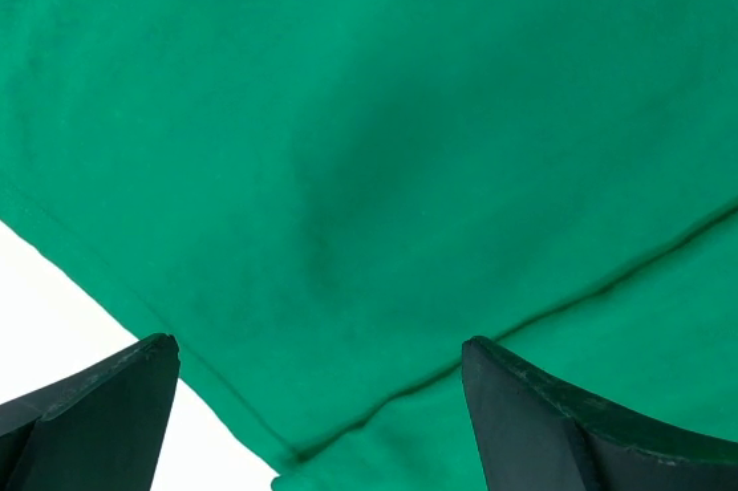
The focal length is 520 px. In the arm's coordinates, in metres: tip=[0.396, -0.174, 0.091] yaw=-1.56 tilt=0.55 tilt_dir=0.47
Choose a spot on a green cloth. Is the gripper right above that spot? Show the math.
Green cloth: at (324, 170)
Spot straight below the gripper: (367, 260)
Gap right in the image ~ -0.018 m
Gap up in the image ~ 0.035 m
Image right, in the arm's axes = (cos(yaw), sin(yaw)) = (cos(-1.56), sin(-1.56)) = (0.011, -1.000)
Image up, in the arm's axes = (-sin(yaw), cos(yaw)) = (1.000, 0.011)
Move = gap right * image right + gap up * image up = -0.018 * (0.011, -1.000) + 0.035 * (1.000, 0.011) = (0.035, 0.018) m
New position = tip + move = (0.396, -0.174) + (0.035, 0.018) = (0.431, -0.156) m
Length of the move = sqrt(0.035**2 + 0.018**2) = 0.039 m
Lined up (within 0.02 m)? 0.039 >= 0.02, so no
